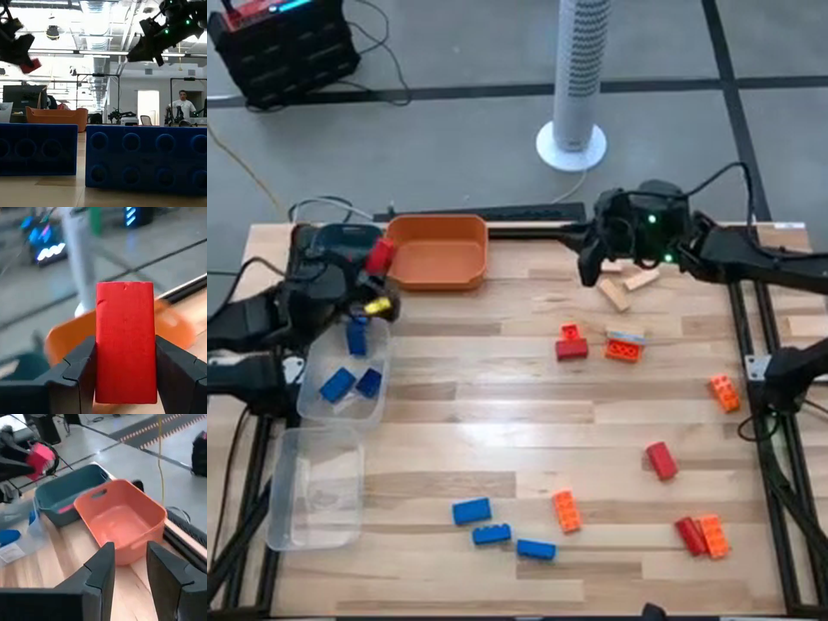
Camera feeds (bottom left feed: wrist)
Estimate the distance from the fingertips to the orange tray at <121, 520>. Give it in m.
0.372 meters
